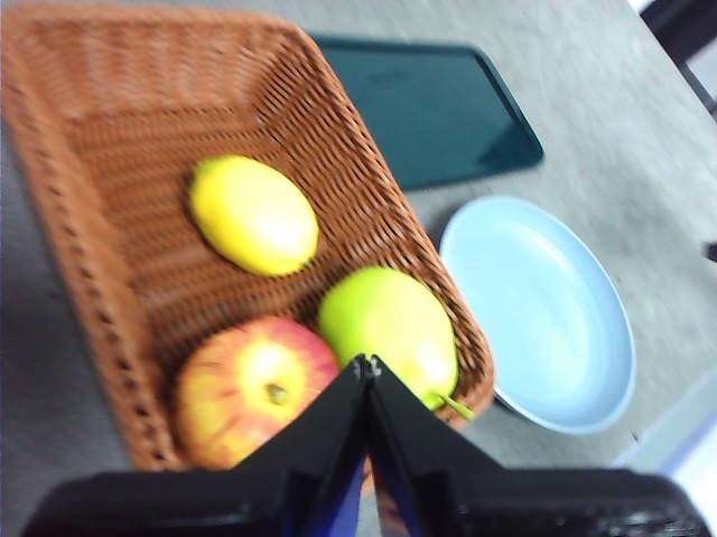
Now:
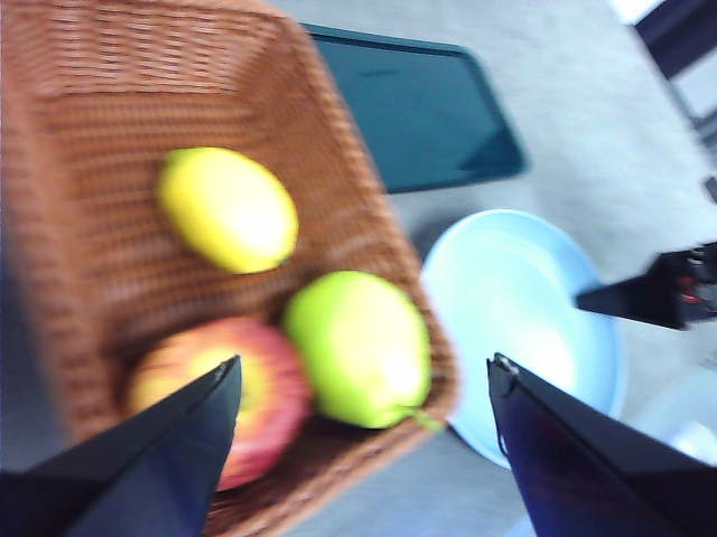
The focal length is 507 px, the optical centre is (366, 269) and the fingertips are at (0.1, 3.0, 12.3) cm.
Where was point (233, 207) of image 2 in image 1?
[259, 213]
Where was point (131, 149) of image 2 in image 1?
[158, 163]
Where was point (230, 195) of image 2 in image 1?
[255, 201]
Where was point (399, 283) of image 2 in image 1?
[423, 278]
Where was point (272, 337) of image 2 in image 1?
[307, 334]
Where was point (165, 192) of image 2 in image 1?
[195, 203]
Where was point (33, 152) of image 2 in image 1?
[65, 172]
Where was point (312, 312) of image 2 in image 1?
[343, 309]
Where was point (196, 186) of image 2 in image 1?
[224, 195]
